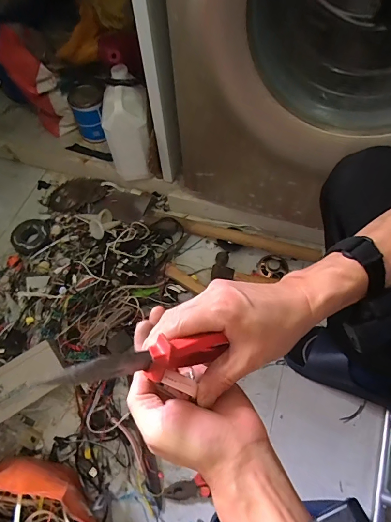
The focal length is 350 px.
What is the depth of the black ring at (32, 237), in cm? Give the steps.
Edges: (10, 238), (50, 238)
Physical size ≈ 10.6 cm
Apparent size = 50 - 10 = 40 px
Depth = focal length × physical size / apparent size = 350 × 10.6 / 40 = 92.8 cm
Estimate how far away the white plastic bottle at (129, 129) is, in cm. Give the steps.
Edges: (120, 64), (131, 180)
Physical size ≈ 28.0 cm
Apparent size = √((131 - 120)² + (180 - 64)²) = 117 px
Depth = focal length × physical size / apparent size = 350 × 28.0 / 117 = 83.8 cm
